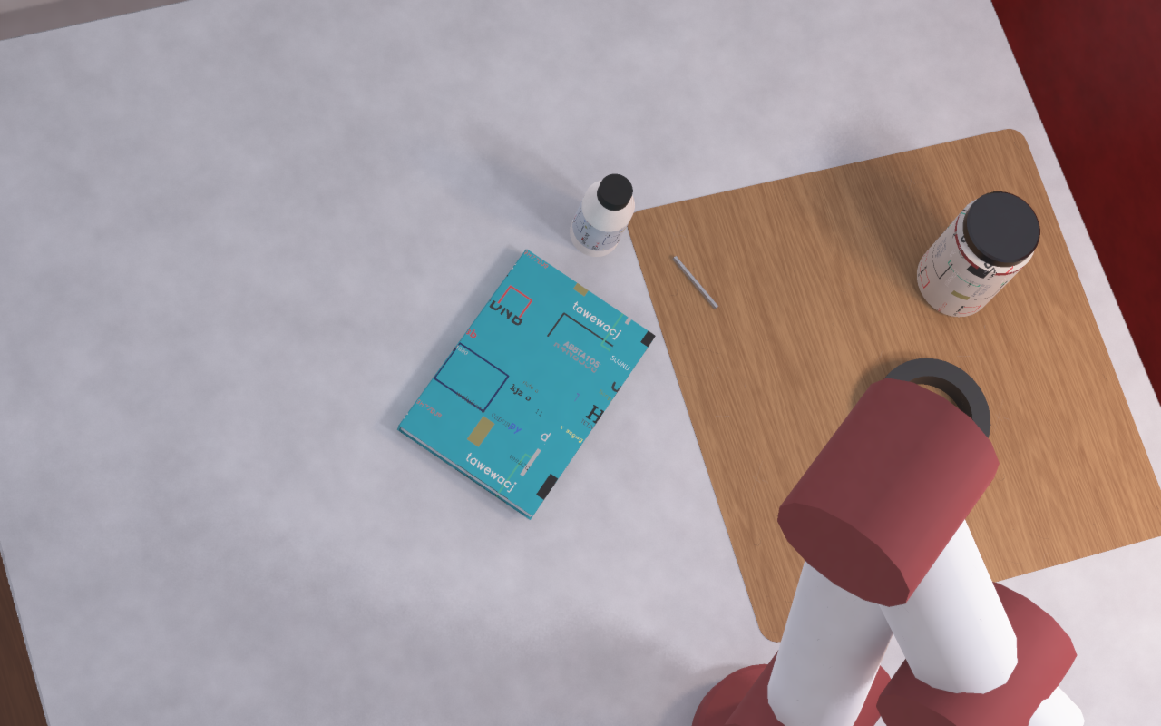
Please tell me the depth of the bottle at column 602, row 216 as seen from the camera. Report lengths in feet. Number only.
6.7
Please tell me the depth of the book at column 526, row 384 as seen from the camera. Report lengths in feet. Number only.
6.7
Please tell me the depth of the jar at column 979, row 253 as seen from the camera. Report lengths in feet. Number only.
6.7
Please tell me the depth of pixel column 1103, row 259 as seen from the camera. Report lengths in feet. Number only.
9.0
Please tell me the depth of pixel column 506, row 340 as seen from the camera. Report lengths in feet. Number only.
6.8
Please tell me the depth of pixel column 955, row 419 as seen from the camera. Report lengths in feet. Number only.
4.7
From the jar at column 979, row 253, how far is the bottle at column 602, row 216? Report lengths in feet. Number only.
1.1
